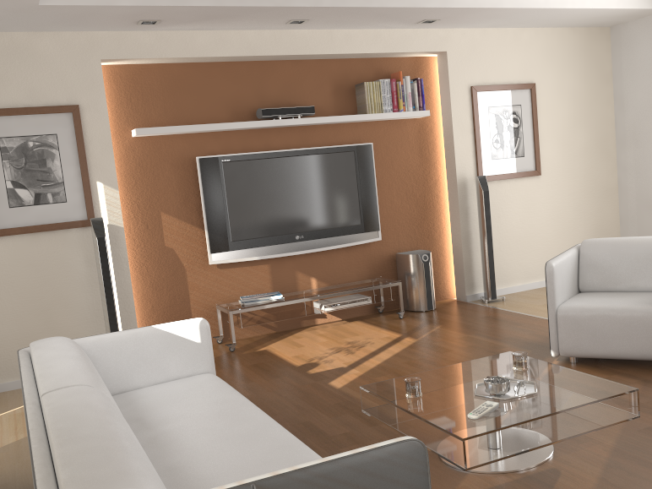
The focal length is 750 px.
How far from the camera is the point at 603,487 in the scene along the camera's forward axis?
9.48 feet

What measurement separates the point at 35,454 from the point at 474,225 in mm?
5456

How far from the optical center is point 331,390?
15.1 feet

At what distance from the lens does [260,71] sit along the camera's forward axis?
6.38 metres

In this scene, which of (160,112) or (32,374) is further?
(160,112)

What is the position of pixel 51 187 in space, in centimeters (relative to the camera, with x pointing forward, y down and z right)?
(554, -41, -198)

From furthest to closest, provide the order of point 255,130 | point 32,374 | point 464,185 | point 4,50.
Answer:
point 464,185
point 255,130
point 4,50
point 32,374

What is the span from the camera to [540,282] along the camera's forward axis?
7320 millimetres

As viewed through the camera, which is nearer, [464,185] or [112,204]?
[112,204]

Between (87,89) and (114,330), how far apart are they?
178cm

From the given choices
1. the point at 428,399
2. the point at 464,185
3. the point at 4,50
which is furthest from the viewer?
the point at 464,185

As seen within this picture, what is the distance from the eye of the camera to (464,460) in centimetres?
279

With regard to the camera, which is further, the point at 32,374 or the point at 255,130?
the point at 255,130

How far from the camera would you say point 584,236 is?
297 inches

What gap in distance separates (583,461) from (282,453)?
54.9 inches

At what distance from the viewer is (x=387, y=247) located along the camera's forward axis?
6930mm

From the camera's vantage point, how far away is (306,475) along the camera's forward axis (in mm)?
1756

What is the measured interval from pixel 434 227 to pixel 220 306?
2224mm

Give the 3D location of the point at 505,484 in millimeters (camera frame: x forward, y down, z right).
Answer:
(3024, 988, 739)

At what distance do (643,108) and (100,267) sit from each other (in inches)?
207

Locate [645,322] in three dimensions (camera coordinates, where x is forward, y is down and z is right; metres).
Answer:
(4.28, 0.45, 1.87)

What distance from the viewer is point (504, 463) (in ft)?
10.5

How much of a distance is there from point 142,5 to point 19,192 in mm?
1616
